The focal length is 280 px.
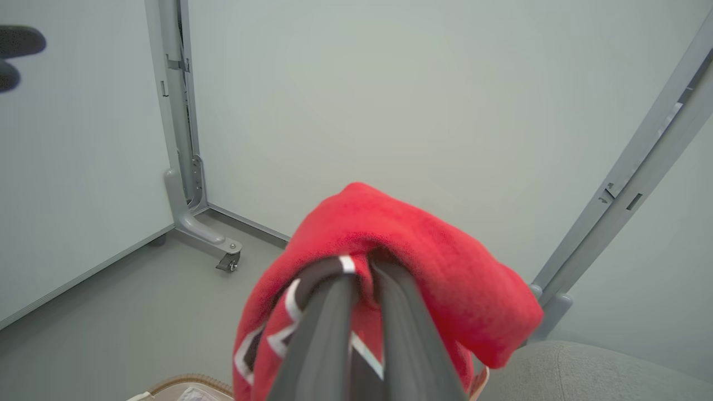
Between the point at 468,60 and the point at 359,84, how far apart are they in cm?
22.0

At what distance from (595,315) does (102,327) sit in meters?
1.180

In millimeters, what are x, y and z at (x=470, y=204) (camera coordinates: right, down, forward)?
(257, -37, 619)

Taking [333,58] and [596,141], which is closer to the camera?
[596,141]

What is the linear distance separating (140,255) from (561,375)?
1.041 metres

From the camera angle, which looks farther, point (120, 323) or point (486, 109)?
point (120, 323)

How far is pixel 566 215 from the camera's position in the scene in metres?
0.559

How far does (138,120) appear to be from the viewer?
60.5 cm

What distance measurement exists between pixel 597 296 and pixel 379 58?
726mm

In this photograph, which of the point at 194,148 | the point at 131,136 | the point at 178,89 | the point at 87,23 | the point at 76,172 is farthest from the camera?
the point at 194,148

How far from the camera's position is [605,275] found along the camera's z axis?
58.3cm

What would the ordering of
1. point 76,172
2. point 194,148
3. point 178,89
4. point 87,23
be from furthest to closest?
point 194,148, point 178,89, point 76,172, point 87,23

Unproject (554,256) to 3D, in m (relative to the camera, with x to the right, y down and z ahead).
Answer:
(0.446, 0.082, 0.605)

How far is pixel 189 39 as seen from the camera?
0.672 metres

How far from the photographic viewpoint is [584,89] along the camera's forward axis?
1.501 ft

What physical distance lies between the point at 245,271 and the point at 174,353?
28.7 cm

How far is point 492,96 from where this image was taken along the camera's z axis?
511mm

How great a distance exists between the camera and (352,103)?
1.998 feet

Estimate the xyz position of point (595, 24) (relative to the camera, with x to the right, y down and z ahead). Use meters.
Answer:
(0.382, -0.317, 0.410)

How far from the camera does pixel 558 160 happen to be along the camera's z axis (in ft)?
1.709

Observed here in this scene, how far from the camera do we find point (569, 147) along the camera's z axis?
50.6cm

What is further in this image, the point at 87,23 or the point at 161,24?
the point at 161,24

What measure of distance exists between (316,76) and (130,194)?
543 millimetres
